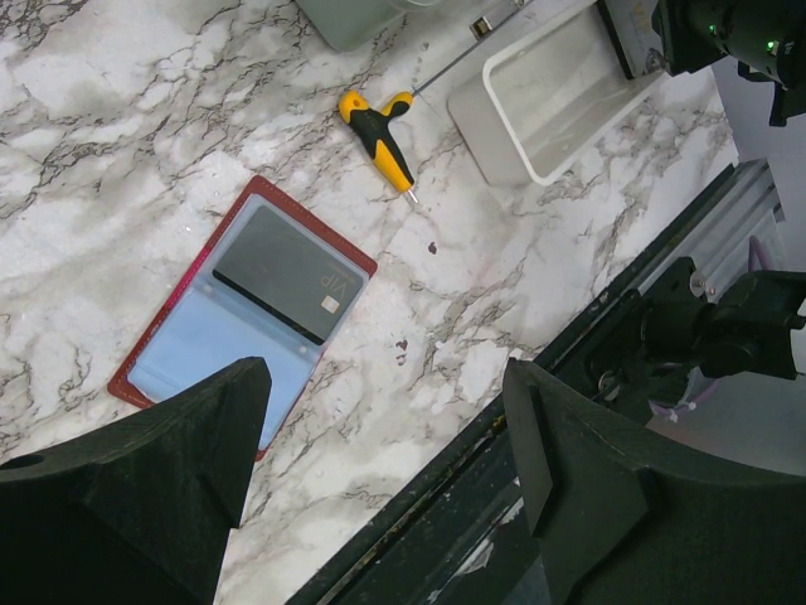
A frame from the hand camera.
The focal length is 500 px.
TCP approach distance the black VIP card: 14 centimetres
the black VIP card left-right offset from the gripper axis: 7 centimetres left
